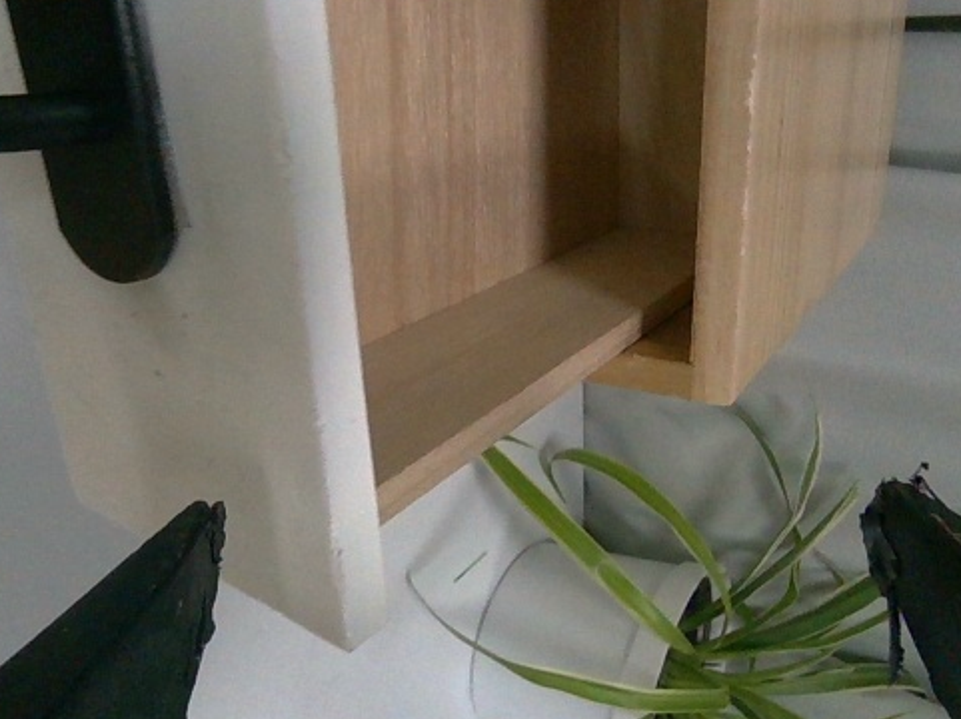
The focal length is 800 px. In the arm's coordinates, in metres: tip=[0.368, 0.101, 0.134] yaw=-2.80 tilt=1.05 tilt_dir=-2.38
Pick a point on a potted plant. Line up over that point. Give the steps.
Potted plant: pixel (690, 644)
Going straight down, the gripper lands at: (221, 437)
Error right in the image ≈ 0.359 m
Error up in the image ≈ -0.219 m
Image right, in the arm's axes = (cos(yaw), sin(yaw)) = (cos(-2.80), sin(-2.80)) = (-0.942, -0.335)
Image up, in the arm's axes = (-sin(yaw), cos(yaw)) = (0.335, -0.942)
Move = error right × image right + error up × image up = 0.359 × (-0.942, -0.335) + (-0.219) × (0.335, -0.942) = (-0.412, 0.086) m
Target = tip + move = (0.368, 0.101) + (-0.412, 0.086) = (-0.044, 0.187) m
Length of the move = √((-0.412)² + 0.086²) = 0.421 m
Lined up to begin with (within 0.02 m)? 0.421 ≥ 0.02, so no
